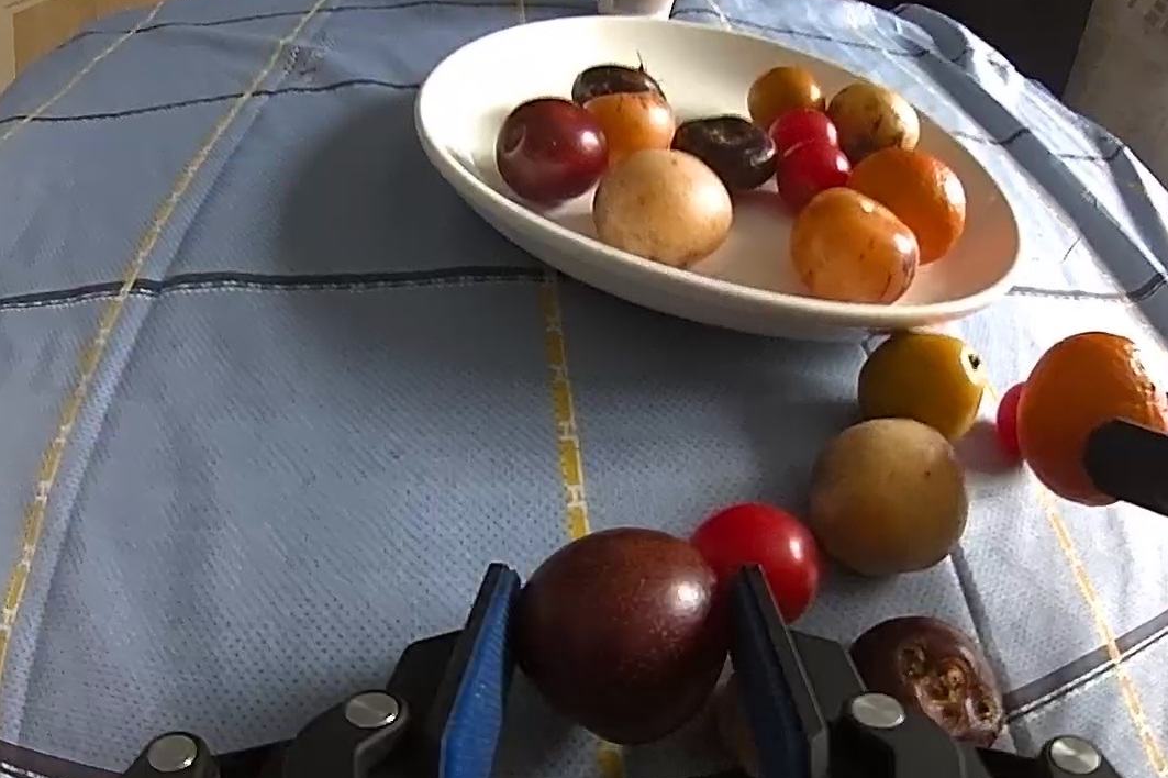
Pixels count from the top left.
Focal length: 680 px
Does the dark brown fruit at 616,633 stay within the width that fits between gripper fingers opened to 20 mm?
No.
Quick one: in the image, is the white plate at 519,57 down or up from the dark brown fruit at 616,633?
Up.
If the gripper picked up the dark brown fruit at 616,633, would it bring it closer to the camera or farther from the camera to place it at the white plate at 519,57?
Farther.
